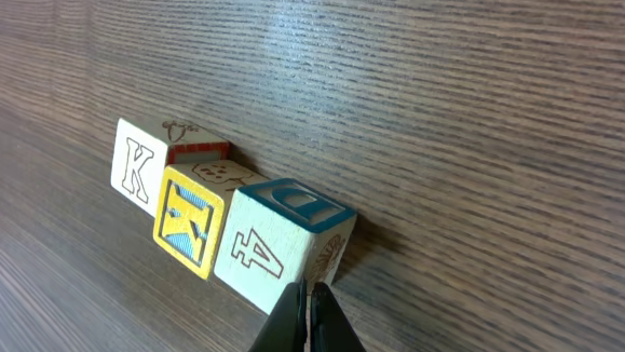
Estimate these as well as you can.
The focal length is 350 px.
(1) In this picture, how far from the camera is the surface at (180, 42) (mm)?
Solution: Looks like 148 mm.
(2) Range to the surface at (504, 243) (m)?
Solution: About 0.095 m.
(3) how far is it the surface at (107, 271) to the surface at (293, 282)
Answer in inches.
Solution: Close to 6.2 in.
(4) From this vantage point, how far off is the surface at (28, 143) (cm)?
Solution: I'd say 23.3 cm.
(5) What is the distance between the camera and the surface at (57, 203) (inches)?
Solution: Approximately 8.7 in.
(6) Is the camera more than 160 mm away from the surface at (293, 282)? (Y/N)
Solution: N
